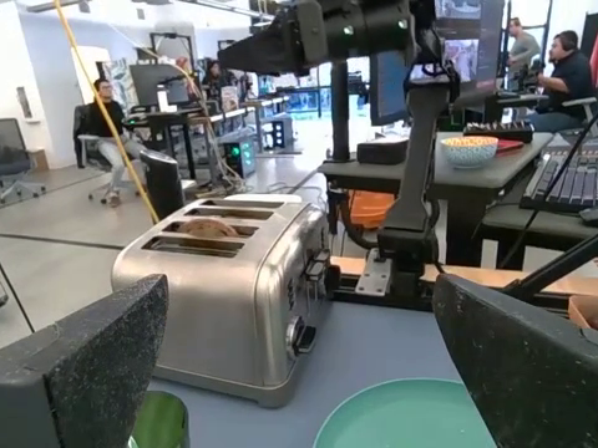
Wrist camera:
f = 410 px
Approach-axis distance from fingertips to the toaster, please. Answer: 31 cm.
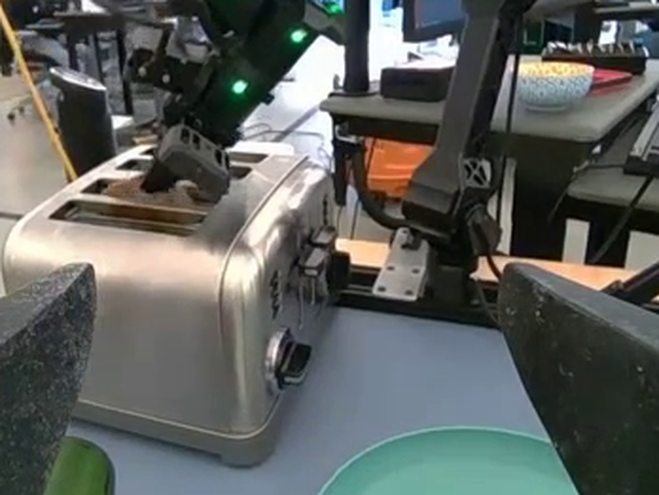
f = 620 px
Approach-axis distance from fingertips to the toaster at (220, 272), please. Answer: 31 cm.
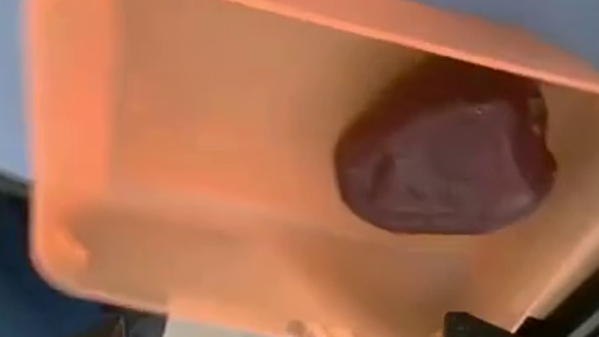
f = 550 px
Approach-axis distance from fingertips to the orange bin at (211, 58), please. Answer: 15 cm.
